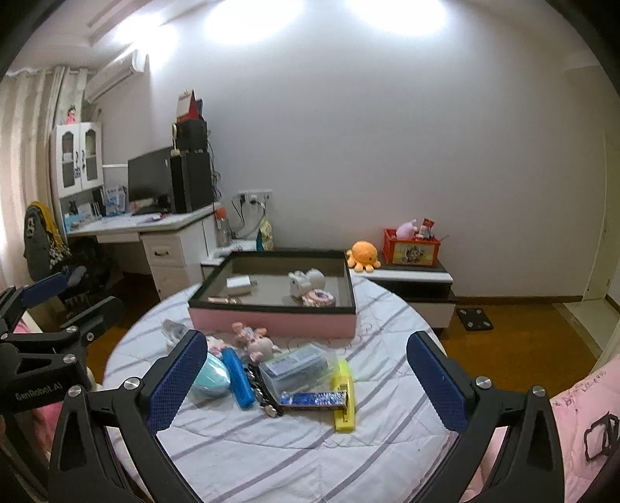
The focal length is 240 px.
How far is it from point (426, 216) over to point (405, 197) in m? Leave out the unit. 0.19
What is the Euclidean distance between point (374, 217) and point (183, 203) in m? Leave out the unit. 1.18
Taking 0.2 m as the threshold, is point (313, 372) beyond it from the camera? Yes.
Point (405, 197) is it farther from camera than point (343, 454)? Yes.
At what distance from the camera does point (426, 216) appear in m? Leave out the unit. 1.39
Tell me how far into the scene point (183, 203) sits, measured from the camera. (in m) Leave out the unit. 1.26
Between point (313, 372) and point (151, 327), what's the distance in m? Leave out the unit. 0.32
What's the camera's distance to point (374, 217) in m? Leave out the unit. 1.46
